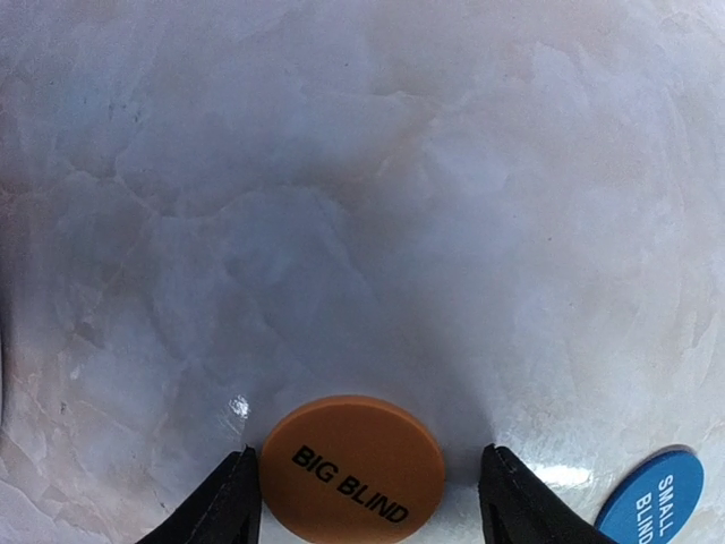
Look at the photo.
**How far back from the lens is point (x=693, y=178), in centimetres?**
about 8.9 centimetres

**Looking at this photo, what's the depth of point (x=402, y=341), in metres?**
about 0.093 metres

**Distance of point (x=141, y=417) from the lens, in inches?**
about 3.8 inches

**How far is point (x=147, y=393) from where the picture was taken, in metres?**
about 0.095 metres

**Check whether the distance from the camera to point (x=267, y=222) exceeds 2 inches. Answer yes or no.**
yes

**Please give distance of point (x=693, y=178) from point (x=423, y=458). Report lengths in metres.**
about 0.111 metres

